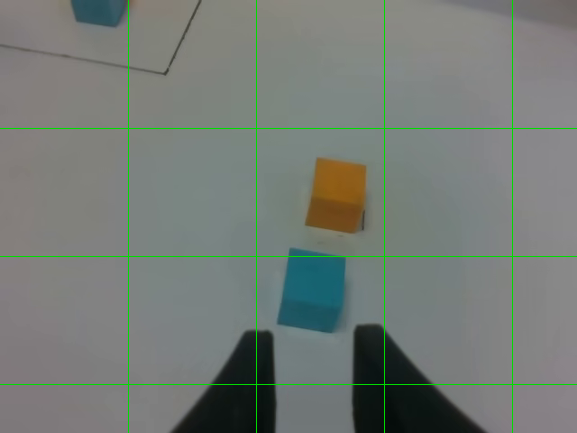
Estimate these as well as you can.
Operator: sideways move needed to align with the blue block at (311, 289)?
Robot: Roughly 1.8 cm to the right for the blue block at (311, 289).
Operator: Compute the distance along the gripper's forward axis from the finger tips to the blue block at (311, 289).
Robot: 21.5 cm ahead.
